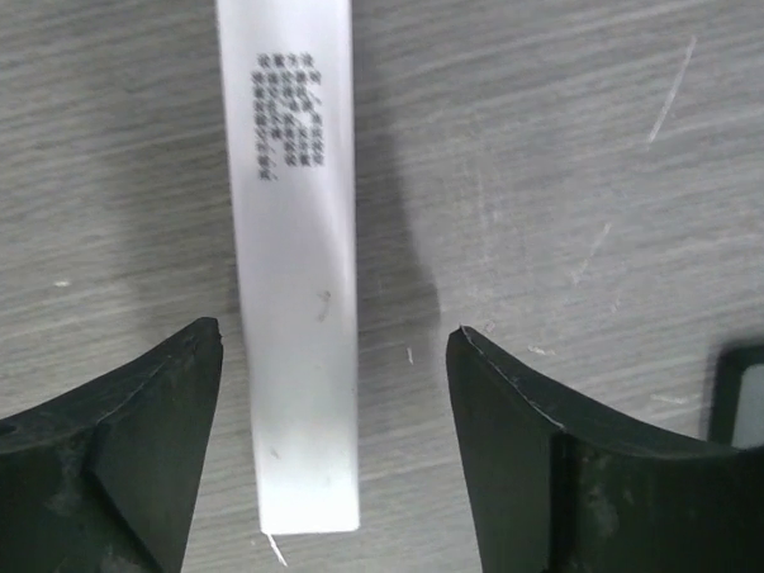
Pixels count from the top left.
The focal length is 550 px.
lateral delta fingertips to the white strip near [283, 6]
A rough figure will do.
left by 1 cm
How far is it, along the gripper's heading, from the fingertips to the white strip near [283, 6]? A rough figure will do.
4 cm
